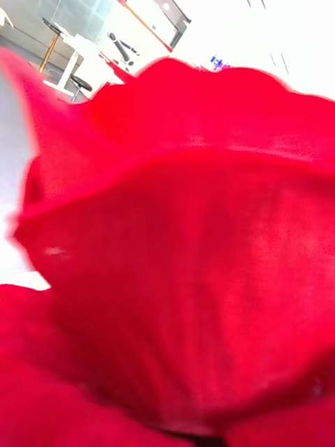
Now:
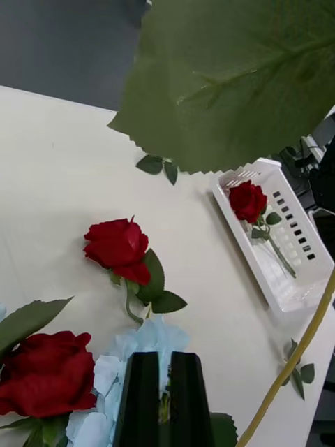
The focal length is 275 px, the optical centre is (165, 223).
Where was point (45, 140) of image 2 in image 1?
out of view
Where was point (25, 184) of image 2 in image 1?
out of view
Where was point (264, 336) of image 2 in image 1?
out of view
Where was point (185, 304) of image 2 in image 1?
out of view
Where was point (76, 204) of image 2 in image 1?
out of view
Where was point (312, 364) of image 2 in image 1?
out of view
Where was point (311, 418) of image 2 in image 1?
out of view
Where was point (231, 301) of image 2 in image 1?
out of view
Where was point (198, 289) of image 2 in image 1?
out of view
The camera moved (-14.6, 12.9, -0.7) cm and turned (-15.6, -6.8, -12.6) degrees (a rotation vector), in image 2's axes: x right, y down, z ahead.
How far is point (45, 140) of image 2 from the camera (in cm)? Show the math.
Same point in image 1: out of view, so can't triangulate
Depth ≈ 40.6 cm
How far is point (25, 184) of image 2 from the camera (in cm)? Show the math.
Same point in image 1: out of view, so can't triangulate
Depth ≈ 35.0 cm
